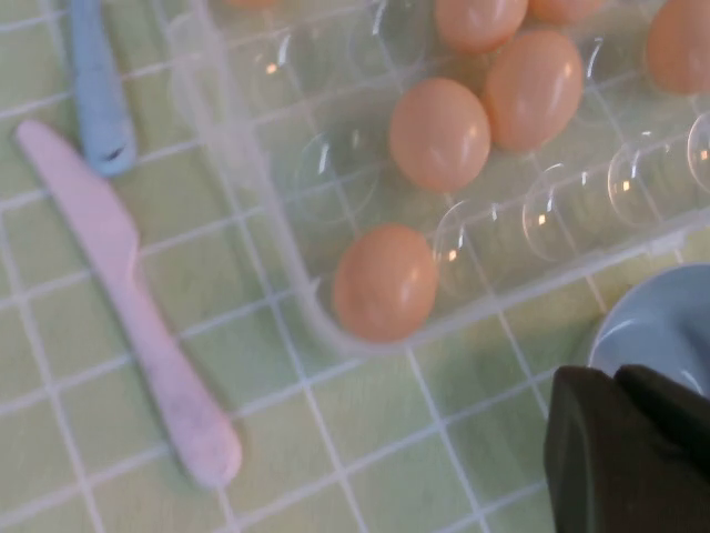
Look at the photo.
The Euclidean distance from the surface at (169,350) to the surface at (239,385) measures 3 cm.
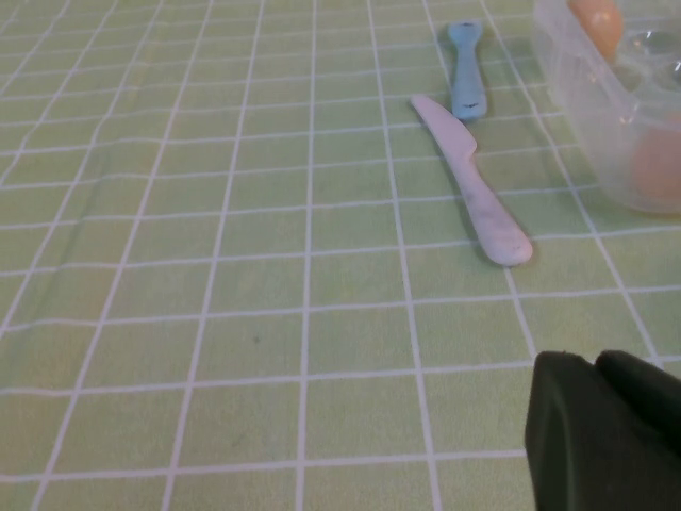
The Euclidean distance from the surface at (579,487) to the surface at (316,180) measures 33 cm.
